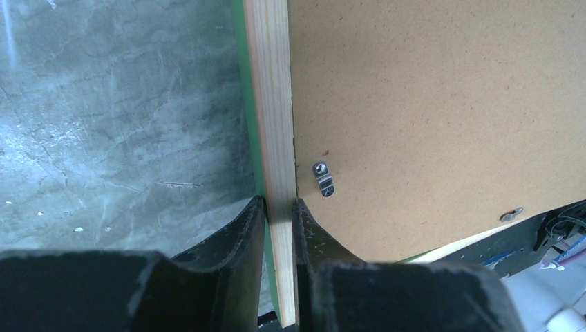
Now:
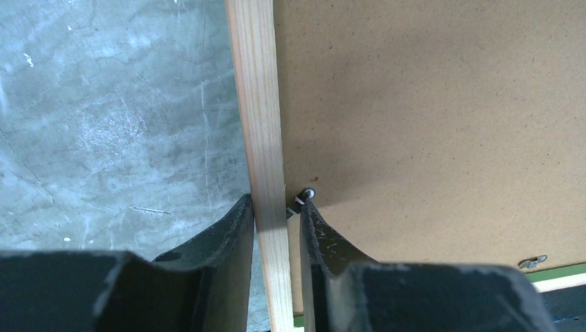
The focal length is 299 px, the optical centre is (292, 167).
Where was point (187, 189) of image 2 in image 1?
[219, 155]
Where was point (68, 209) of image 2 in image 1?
[83, 190]
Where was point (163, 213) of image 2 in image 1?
[192, 185]
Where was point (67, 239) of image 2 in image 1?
[79, 229]
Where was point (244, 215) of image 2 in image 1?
on the gripper
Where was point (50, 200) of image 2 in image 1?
[62, 182]
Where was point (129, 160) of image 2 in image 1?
[160, 125]
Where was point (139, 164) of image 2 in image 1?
[171, 129]
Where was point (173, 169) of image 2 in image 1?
[206, 133]
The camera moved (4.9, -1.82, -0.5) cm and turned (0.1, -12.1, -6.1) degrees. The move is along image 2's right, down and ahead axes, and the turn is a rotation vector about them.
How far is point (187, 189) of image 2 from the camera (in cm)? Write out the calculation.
In image 1: (219, 155)
Lens distortion: small
Without the rotation = (219, 155) rotated by (-0.1, 12.1, 6.1) degrees = (285, 152)
Parallax in x = 285 - 187 = 98 px
Pixels from centre = 285 - 292 = -7 px
Depth = (focal length * move right - pixels from centre * move ahead) / parallax = (299 * 4.9 - (-7) * (-0.5)) / 98 = (1465.1 - 3.5) / 98 = 1461.6 / 98 = 14.9 cm
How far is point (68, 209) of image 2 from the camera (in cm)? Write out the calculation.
In image 1: (83, 190)
Lens distortion: small
Without the rotation = (83, 190) rotated by (-0.1, 12.1, 6.1) degrees = (165, 171)
Parallax in x = 165 - 68 = 97 px
Pixels from centre = 165 - 292 = -127 px
Depth = (focal length * move right - pixels from centre * move ahead) / parallax = (299 * 4.9 - (-127) * (-0.5)) / 97 = (1465.1 - 63.5) / 97 = 1401.6 / 97 = 14.4 cm
